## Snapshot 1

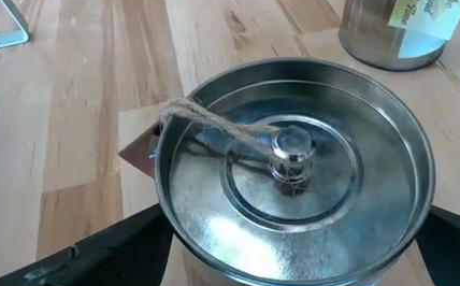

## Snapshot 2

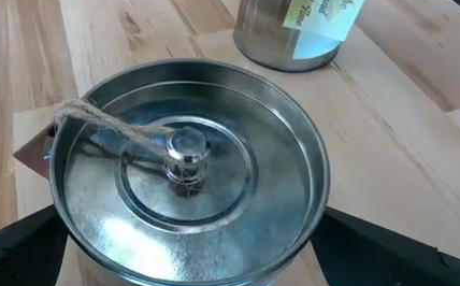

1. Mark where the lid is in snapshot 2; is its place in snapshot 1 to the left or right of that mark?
right
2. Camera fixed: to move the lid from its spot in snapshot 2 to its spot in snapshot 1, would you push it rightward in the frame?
yes
